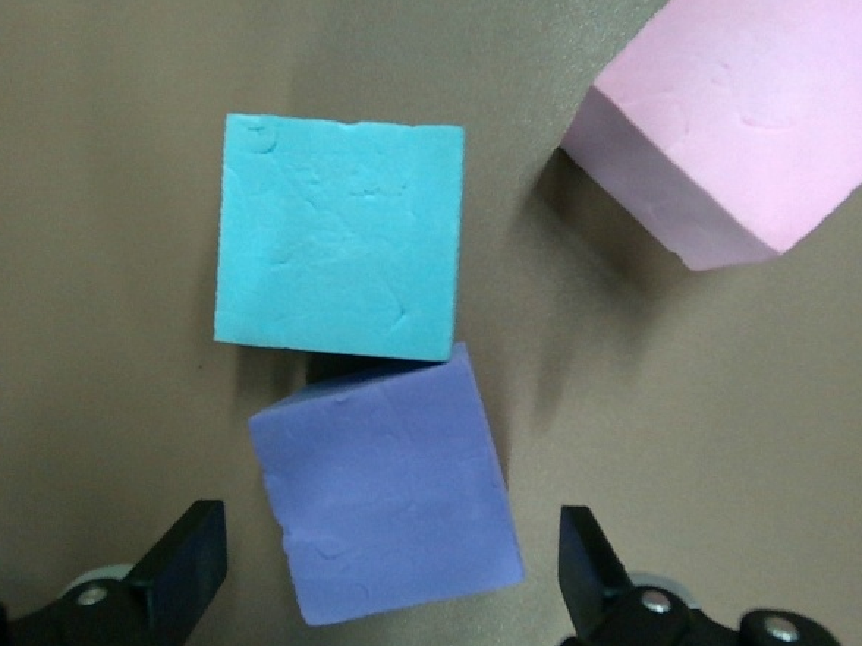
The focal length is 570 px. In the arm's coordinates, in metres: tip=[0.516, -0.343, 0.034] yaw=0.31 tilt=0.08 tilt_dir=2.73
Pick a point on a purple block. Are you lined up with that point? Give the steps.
Purple block: pixel (389, 497)
Spot straight below the gripper: (394, 534)
Error right in the image ~ 0.001 m
Error up in the image ~ 0.016 m
Image right, in the arm's axes = (cos(yaw), sin(yaw)) = (cos(0.31), sin(0.31)) = (0.952, 0.305)
Image up, in the arm's axes = (-sin(yaw), cos(yaw)) = (-0.305, 0.952)
Move = error right * image right + error up * image up = 0.001 * (0.952, 0.305) + 0.016 * (-0.305, 0.952) = (-0.004, 0.016) m
Target = tip + move = (0.516, -0.343) + (-0.004, 0.016) = (0.512, -0.327) m
Distance to move = sqrt((-0.004)**2 + 0.016**2) = 0.016 m
Lined up (within 0.02 m)? 0.016 < 0.02, so yes
